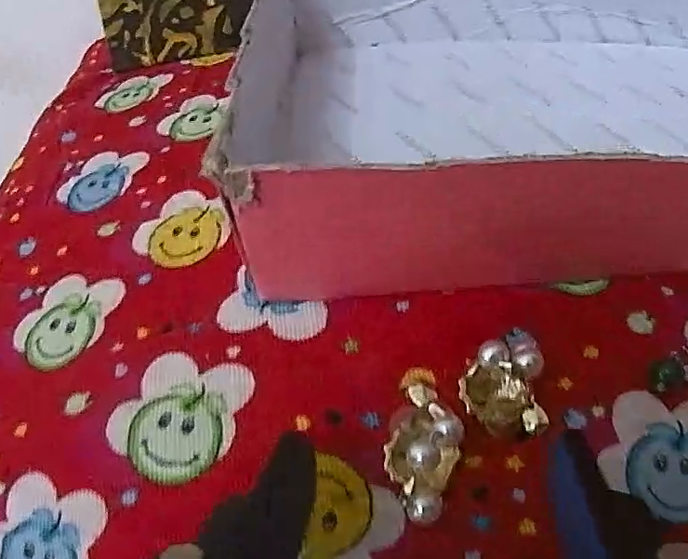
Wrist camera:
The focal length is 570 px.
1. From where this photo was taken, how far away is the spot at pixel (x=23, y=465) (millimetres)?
approx. 135 mm
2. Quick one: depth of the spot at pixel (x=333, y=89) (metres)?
approx. 0.236 m
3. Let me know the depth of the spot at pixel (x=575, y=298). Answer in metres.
approx. 0.154 m
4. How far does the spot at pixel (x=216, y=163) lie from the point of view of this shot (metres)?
approx. 0.129 m
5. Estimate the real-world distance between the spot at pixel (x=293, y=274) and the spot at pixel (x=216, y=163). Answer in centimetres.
approx. 3.8 cm
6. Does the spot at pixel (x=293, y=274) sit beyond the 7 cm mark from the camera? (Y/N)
Y
